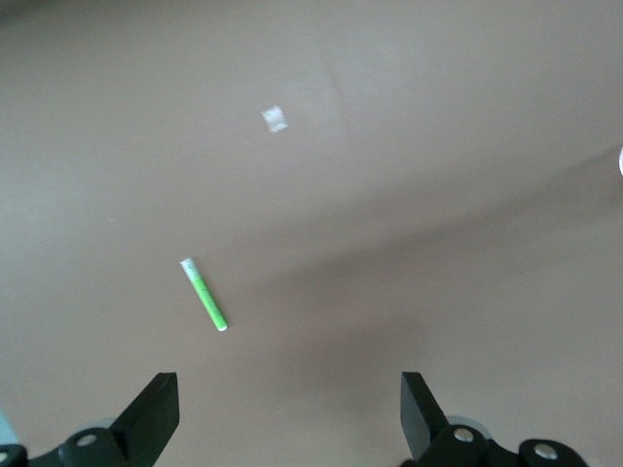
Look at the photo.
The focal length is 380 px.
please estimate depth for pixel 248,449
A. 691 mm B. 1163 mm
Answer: A
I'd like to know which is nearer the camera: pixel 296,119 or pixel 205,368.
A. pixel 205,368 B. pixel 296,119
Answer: B
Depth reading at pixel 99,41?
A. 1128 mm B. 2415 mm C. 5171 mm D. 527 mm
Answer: D
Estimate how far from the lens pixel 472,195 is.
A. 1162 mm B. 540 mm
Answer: B
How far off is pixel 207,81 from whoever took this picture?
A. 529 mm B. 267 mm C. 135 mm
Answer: A
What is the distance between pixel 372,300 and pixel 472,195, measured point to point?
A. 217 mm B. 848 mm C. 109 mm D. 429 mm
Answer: A
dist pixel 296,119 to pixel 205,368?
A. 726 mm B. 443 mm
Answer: B
